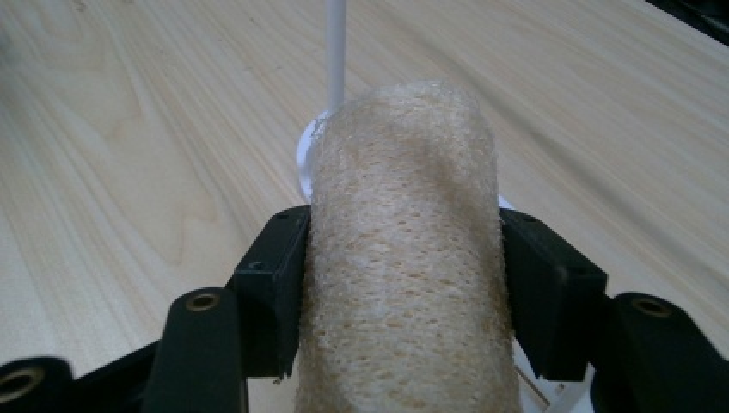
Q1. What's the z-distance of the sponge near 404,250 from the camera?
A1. approximately 6.2 cm

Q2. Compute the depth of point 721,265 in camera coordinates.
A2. approximately 17.4 cm

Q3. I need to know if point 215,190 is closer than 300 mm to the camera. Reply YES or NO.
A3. YES

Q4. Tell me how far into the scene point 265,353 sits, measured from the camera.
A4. approximately 6.9 cm

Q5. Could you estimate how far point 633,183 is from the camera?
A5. approximately 19.4 cm

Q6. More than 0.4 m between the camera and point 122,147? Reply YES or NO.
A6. NO

